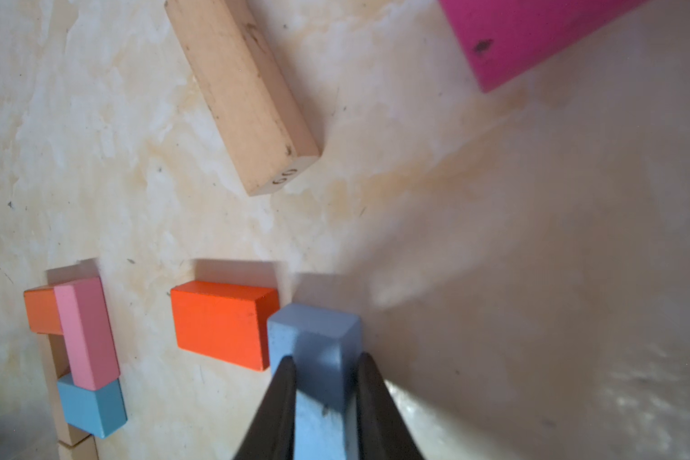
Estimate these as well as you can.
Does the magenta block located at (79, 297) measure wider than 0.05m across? nope
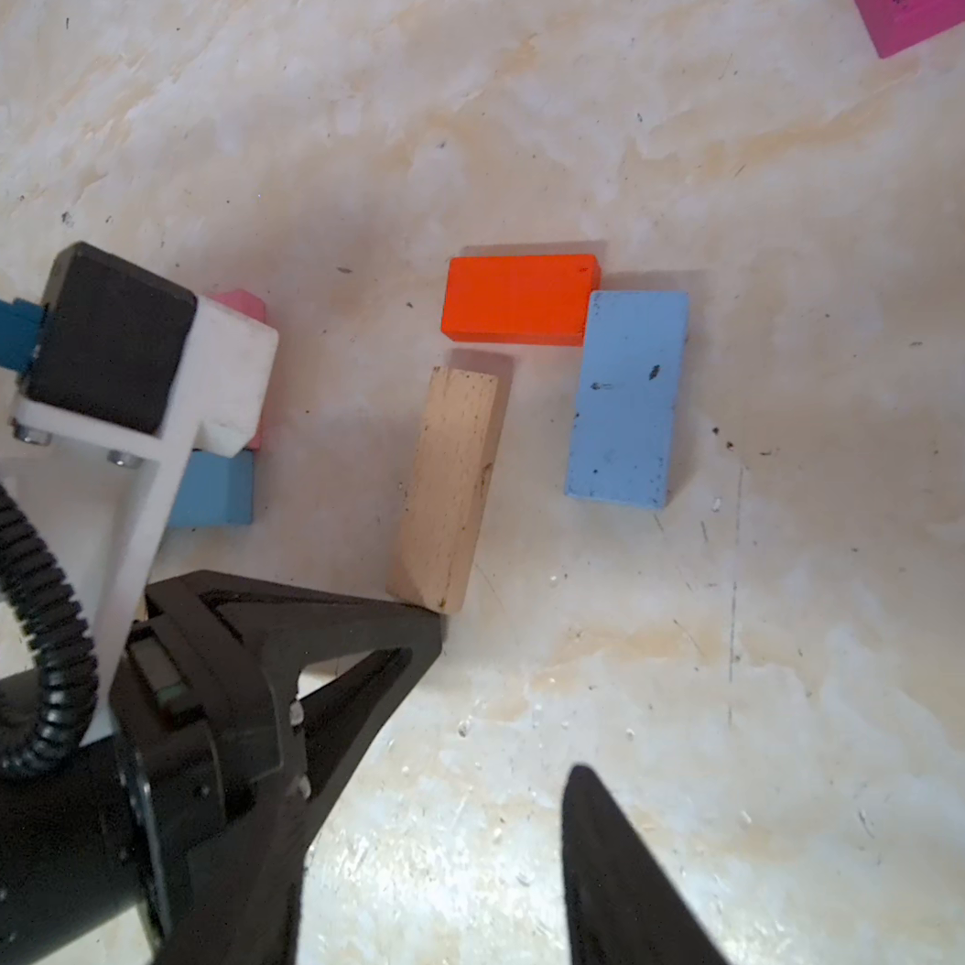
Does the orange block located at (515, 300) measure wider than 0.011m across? yep
